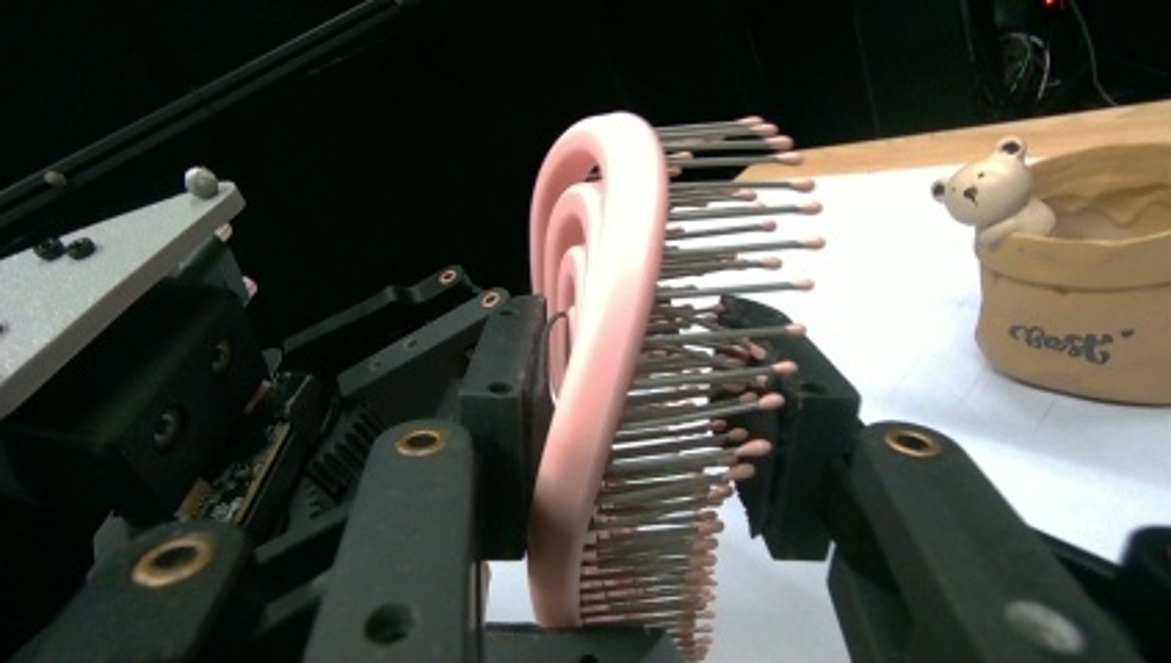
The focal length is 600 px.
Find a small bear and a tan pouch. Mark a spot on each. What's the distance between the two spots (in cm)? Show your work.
Small bear: pixel (990, 200), depth ≈ 21.3 cm
Tan pouch: pixel (1075, 285), depth ≈ 20.7 cm
Offset across the image ≈ 4.0 cm
Depth offset = 21.3 - 20.7 = 0.6 cm
Total distance = √(offset across the image² + depth offset²) = √(4.0² + 0.6²) = 4.0 cm
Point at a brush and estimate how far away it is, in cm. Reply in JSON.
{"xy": [647, 227], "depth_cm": 7.4}
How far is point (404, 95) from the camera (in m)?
1.108
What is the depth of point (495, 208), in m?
1.247
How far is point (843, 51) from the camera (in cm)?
128.8
